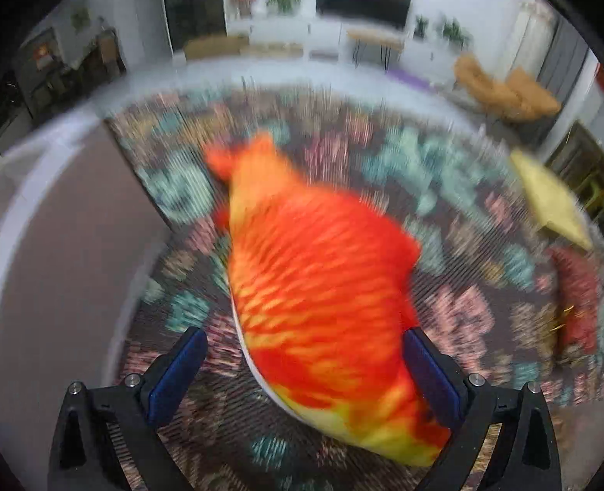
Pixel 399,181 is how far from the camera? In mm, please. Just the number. 205
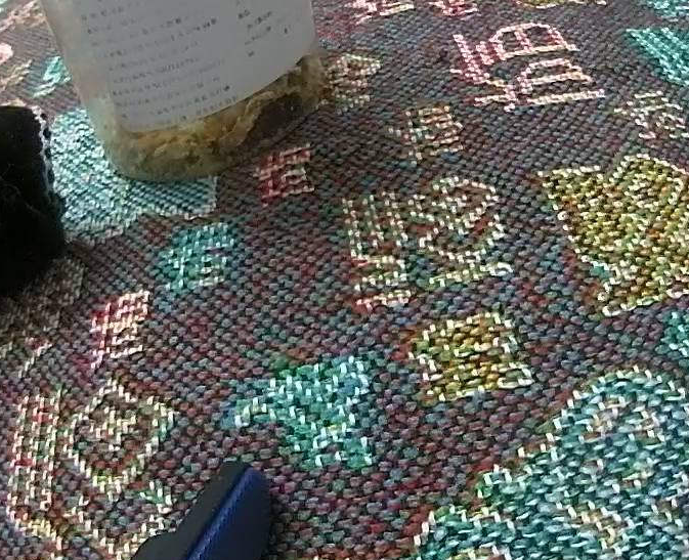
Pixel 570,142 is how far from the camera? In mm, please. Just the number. 171
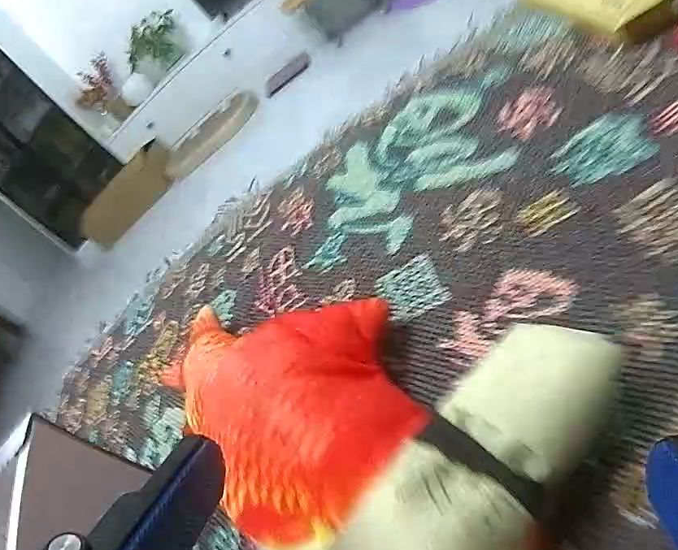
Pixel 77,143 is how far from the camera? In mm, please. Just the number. 2900
